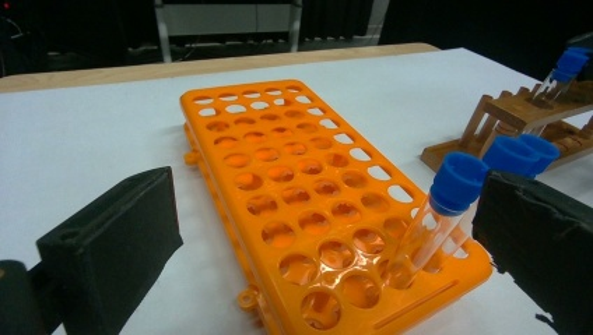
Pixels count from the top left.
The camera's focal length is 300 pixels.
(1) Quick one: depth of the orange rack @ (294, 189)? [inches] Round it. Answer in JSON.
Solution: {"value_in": 8}
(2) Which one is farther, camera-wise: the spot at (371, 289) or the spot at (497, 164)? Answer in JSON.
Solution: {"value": "spot at (371, 289)"}
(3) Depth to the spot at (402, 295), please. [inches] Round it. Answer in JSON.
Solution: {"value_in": 6}
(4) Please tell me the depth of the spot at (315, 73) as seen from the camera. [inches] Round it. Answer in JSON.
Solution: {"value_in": 18}
